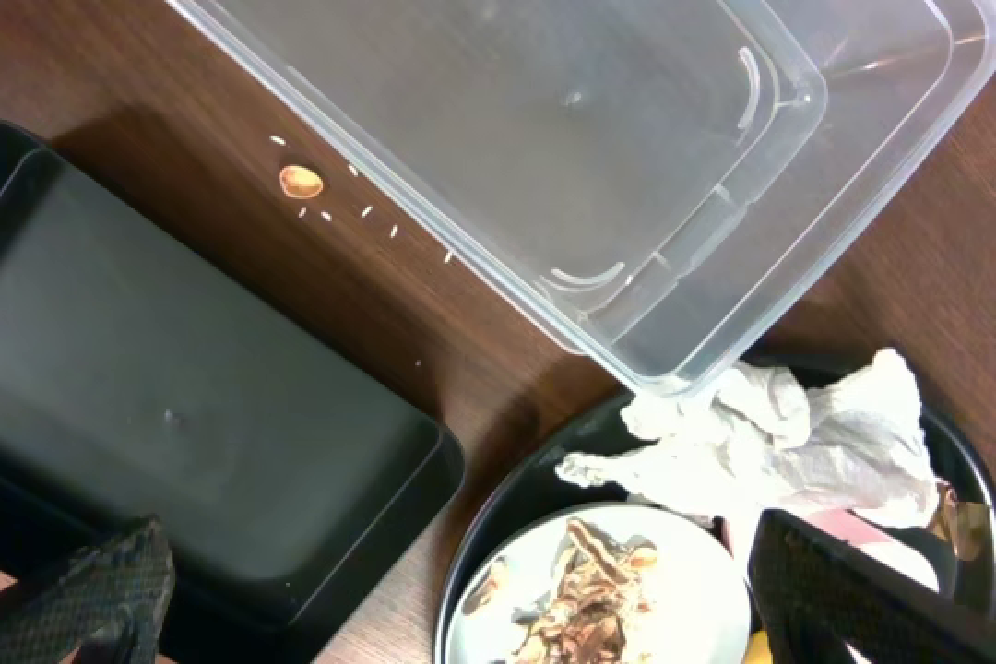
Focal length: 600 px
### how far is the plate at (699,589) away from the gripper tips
327 millimeters

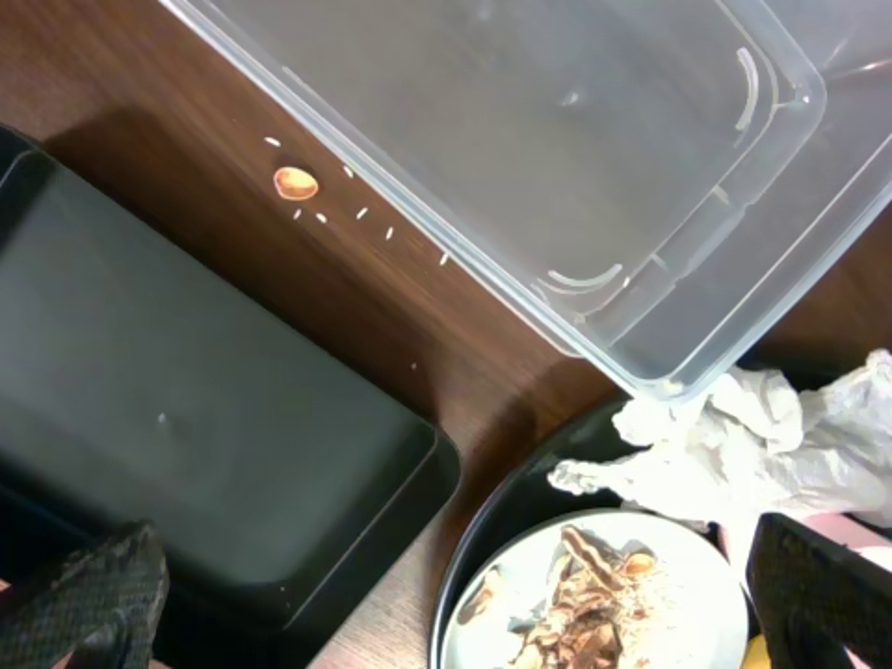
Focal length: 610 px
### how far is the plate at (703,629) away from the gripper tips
342 millimeters

